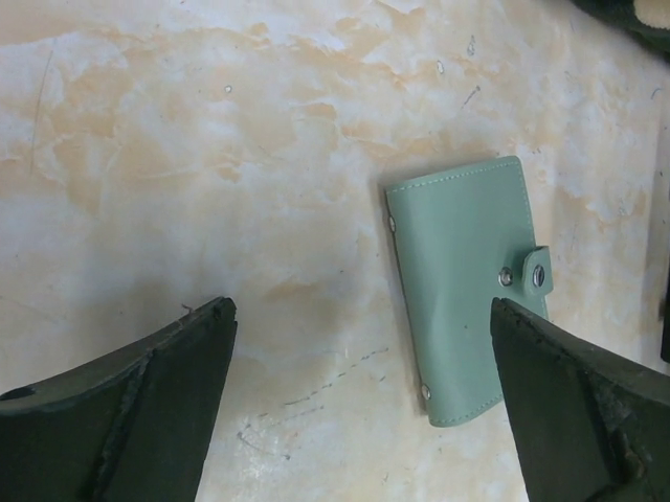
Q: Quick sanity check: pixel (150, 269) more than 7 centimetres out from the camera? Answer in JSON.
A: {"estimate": true}
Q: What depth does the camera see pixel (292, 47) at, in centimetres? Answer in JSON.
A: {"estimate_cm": 17.0}
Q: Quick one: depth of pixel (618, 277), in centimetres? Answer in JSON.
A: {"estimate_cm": 27.9}
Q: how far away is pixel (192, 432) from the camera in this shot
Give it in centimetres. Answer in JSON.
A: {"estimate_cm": 11.4}
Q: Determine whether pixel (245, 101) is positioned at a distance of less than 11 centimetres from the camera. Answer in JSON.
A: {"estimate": false}
